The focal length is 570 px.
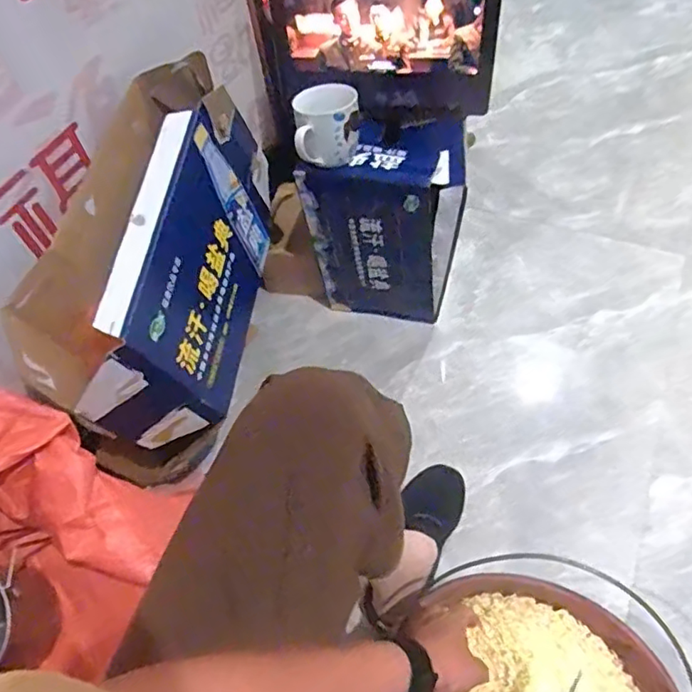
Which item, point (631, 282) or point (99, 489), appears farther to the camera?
point (631, 282)

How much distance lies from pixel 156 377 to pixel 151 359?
0.096 feet

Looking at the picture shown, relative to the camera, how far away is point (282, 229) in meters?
1.004

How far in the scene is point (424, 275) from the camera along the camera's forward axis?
91.1 centimetres

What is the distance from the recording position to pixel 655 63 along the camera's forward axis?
1454 millimetres

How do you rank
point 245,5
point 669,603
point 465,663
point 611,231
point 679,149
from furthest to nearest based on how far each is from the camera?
point 679,149 > point 611,231 > point 245,5 > point 669,603 > point 465,663

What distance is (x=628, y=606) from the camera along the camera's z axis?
748 millimetres

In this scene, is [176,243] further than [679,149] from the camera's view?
No

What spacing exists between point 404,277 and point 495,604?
495 millimetres

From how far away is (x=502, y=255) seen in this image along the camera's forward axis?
1103 mm

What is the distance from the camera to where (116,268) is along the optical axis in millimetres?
620

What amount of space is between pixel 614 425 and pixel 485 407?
7.77 inches

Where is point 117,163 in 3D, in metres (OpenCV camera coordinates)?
(-0.267, -0.213, 0.668)

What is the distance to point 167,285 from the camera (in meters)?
0.647

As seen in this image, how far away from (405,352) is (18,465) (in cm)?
62.3

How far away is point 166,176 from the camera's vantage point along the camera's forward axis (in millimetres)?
667

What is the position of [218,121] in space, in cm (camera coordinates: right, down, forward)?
(-17.2, -30.3, 77.1)

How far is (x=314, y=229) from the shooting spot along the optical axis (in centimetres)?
88.4

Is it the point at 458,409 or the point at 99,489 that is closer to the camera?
the point at 99,489

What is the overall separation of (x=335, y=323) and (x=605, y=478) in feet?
1.671

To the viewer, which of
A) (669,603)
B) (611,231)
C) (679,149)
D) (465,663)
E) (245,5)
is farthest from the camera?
(679,149)

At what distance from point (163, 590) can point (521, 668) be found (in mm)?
405

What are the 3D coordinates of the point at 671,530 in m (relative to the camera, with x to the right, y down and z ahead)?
(0.452, 0.256, 0.794)
